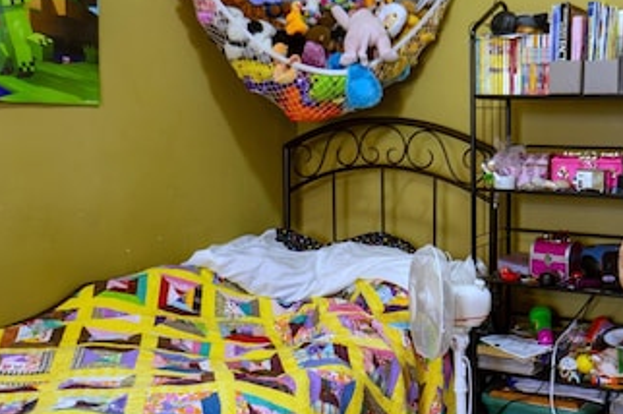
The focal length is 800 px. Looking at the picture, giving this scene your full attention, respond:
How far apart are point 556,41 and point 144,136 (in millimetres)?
1502

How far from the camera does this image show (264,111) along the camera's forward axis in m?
3.52

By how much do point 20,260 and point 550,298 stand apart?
1844mm

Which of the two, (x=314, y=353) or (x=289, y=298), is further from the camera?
(x=289, y=298)

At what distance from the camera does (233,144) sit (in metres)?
3.38

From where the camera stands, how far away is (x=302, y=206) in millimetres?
3662

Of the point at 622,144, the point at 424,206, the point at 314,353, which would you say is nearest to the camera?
the point at 314,353

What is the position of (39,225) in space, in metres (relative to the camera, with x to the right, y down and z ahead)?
(-0.86, 0.06, 2.68)

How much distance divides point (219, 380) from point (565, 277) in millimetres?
1205

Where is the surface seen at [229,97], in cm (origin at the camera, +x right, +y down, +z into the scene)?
(-33, -45, 335)

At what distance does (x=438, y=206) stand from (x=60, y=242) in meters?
1.43

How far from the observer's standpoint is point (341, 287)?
9.17ft

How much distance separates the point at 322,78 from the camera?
2948 millimetres

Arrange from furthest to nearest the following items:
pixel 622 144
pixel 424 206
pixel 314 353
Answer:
1. pixel 424 206
2. pixel 622 144
3. pixel 314 353

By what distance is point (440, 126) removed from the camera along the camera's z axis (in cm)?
318

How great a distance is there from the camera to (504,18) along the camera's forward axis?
8.75ft

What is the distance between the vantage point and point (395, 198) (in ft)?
11.1

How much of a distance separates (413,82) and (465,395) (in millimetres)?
1412

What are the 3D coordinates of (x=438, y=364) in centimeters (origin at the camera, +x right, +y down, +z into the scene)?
(41, 51, 257)

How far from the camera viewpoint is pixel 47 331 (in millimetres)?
2475

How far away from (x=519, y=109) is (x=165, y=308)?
4.86 ft

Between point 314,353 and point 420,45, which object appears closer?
point 314,353

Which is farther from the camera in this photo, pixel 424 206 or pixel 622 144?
pixel 424 206
